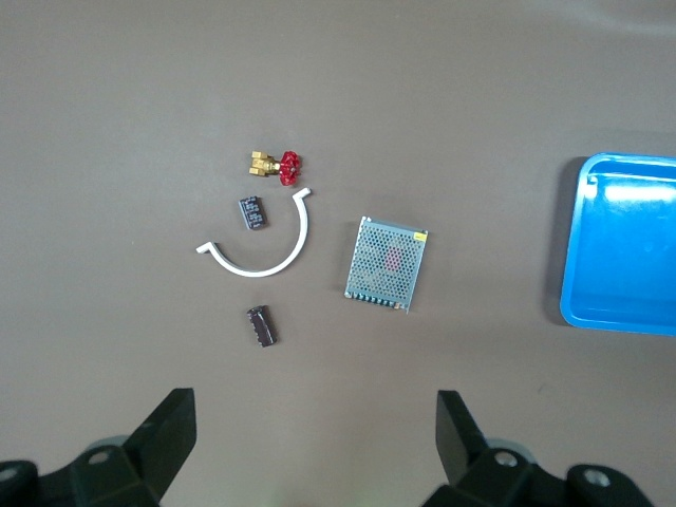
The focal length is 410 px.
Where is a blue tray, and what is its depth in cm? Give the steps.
Position in the image: (623, 243)
Edges: (617, 329), (631, 155)
Apparent size = sqrt((631 - 617)**2 + (329 - 155)**2) = 175 px
Actual size ~ 26.1 cm
Distance = focal length * actual size / apparent size = 410 * 26.1 / 175 = 61.1 cm
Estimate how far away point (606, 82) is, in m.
0.613
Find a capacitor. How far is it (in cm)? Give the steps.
Position in the image: (262, 325)
Edges: (255, 306), (271, 345)
Apparent size = sqrt((271 - 255)**2 + (345 - 306)**2) = 42 px
Actual size ~ 6.6 cm
Distance = focal length * actual size / apparent size = 410 * 6.6 / 42 = 64.4 cm
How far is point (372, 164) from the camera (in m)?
0.635
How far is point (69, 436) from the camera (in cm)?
69.6
